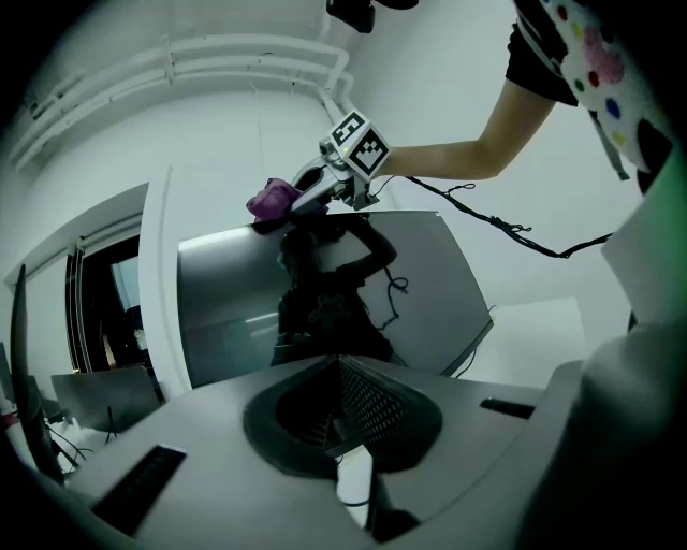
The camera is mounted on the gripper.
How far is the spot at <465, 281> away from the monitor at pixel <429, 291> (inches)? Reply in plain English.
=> That's roughly 5.8 in.
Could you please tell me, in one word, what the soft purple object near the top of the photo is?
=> Cloth
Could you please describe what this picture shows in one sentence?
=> A person uses a hand-held gripper with black-and-white markers to hold a purple cloth against the top edge of a large dark screen in a white-walled room.
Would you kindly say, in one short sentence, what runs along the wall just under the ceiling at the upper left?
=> White pipes run along the wall just under the ceiling.
